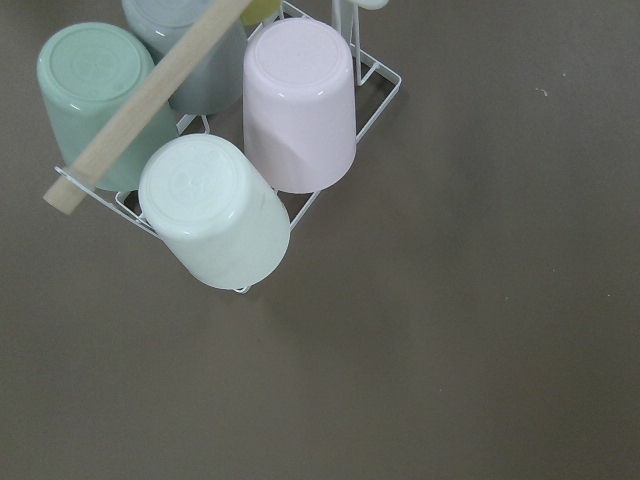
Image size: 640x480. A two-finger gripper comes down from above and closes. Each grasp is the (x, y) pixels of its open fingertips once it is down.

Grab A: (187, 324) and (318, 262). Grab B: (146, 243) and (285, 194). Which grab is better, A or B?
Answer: B

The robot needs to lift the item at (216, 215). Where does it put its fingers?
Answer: [[156, 262], [276, 170]]

